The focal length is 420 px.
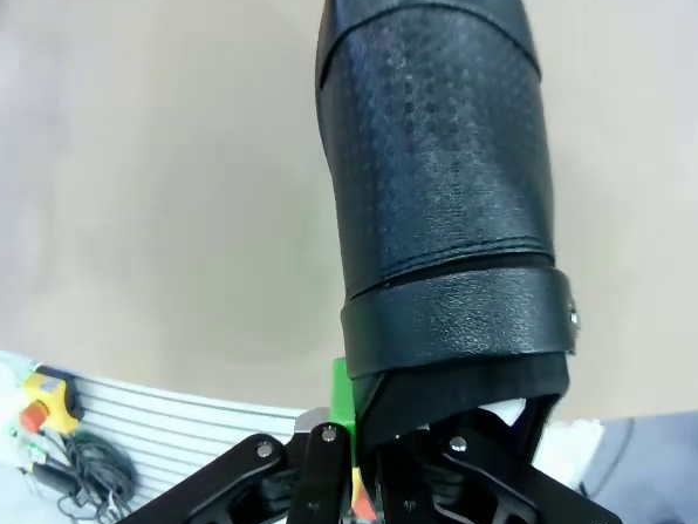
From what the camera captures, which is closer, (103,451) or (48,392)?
(48,392)

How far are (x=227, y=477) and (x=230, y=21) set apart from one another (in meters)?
0.264

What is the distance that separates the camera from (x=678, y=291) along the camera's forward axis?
271 millimetres

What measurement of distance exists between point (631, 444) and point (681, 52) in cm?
175.2

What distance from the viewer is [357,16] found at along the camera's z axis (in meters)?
0.100

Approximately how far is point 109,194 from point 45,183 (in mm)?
73

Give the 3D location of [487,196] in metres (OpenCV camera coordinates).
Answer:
(0.032, -0.015, 0.093)

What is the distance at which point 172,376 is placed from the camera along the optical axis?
33.5cm

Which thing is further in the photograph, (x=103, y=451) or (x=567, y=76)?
(x=103, y=451)

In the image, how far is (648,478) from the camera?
4.722ft

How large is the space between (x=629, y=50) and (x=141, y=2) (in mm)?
344

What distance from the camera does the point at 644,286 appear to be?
0.273 metres

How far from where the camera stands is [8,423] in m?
0.481

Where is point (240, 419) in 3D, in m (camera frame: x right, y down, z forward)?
(-0.141, 0.202, 0.512)

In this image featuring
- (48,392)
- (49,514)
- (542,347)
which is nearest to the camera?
(542,347)

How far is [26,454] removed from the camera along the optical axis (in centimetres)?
51.3

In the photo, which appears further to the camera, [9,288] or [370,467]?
[9,288]

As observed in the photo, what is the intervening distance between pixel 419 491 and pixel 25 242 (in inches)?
15.34

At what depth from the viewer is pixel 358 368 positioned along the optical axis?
0.343 feet

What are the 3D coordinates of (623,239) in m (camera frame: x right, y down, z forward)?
(0.199, -0.017, 0.264)

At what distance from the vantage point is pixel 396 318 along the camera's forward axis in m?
0.095

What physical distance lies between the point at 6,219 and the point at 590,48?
1.627 ft

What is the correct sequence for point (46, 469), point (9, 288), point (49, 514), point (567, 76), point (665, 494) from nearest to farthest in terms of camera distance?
point (567, 76) → point (9, 288) → point (46, 469) → point (49, 514) → point (665, 494)
